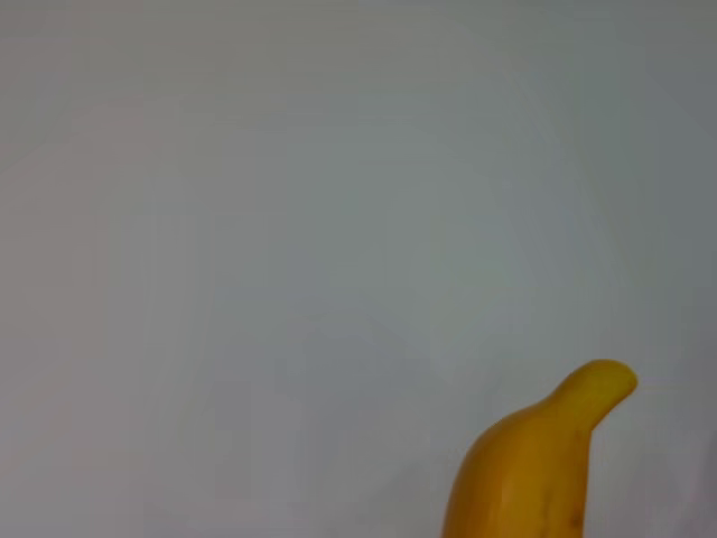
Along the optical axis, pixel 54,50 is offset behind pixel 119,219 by 8 cm.
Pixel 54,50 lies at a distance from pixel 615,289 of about 34 cm.
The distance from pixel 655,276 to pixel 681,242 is 3 cm.
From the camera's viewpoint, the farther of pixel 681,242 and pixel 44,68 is pixel 44,68.
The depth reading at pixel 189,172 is 35 cm.
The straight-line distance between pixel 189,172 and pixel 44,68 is 12 cm.
